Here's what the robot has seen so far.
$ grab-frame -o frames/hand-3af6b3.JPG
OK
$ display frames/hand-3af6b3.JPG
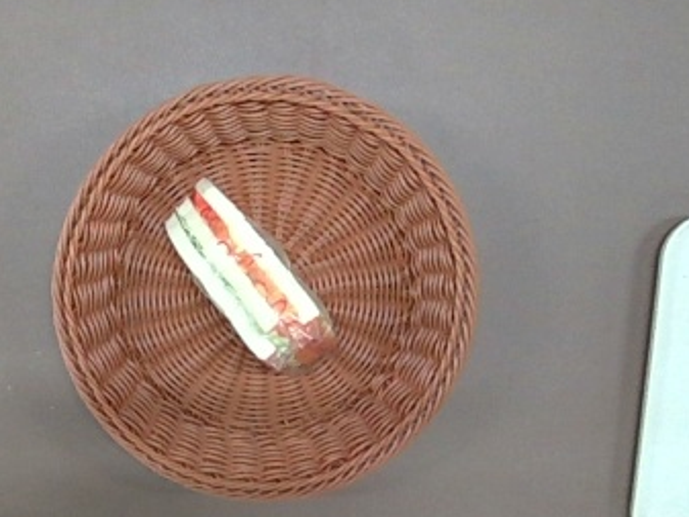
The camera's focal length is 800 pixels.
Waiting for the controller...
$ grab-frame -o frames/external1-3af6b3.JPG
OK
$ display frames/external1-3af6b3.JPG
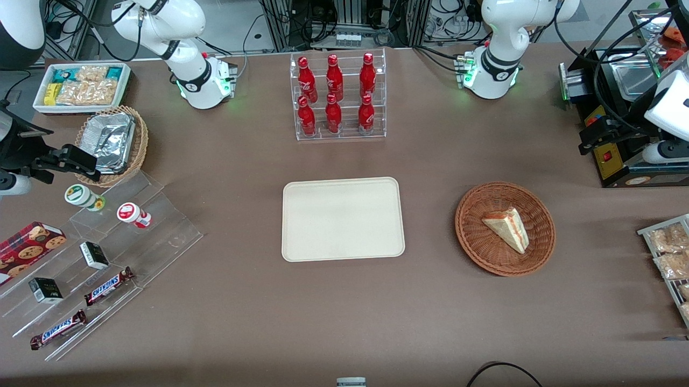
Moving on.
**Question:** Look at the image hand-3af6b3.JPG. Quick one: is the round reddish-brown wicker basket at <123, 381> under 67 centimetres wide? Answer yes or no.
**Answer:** Yes.

